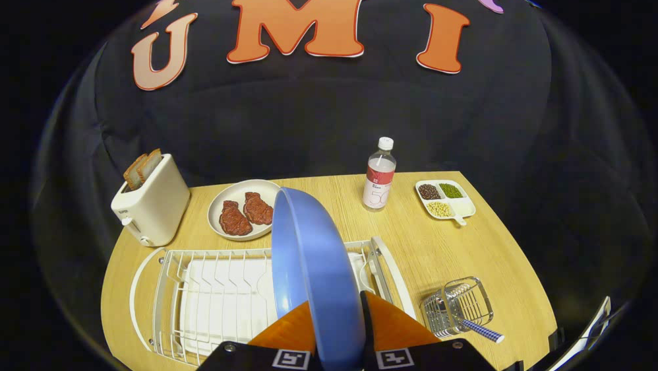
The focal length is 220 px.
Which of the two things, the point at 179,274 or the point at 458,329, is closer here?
the point at 458,329

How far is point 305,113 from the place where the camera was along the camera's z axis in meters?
0.557

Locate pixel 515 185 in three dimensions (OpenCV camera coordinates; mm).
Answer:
(748, -25, 629)

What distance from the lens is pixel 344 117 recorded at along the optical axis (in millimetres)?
570

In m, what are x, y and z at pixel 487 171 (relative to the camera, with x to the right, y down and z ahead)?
(0.626, -0.081, 0.692)

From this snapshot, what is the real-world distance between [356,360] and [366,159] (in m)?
0.637

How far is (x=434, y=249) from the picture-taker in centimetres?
38.8

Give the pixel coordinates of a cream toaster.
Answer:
(153, 204)

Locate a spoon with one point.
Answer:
(482, 331)

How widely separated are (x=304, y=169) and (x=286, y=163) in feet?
0.198

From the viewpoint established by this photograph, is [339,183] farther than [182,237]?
Yes

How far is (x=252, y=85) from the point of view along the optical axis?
48.7cm

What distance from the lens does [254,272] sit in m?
0.343

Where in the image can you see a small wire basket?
(458, 304)

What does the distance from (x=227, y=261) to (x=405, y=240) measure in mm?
362

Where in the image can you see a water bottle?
[380, 175]

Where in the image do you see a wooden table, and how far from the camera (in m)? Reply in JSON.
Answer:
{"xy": [494, 251], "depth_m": 0.364}

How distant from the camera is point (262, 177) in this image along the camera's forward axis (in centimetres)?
68.8

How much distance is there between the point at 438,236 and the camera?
0.416 m

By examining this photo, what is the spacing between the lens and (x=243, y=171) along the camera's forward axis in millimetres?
671

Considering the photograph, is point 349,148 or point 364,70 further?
point 349,148

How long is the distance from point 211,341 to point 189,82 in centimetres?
69.1

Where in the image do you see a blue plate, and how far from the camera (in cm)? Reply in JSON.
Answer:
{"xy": [317, 270], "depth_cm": 8.8}
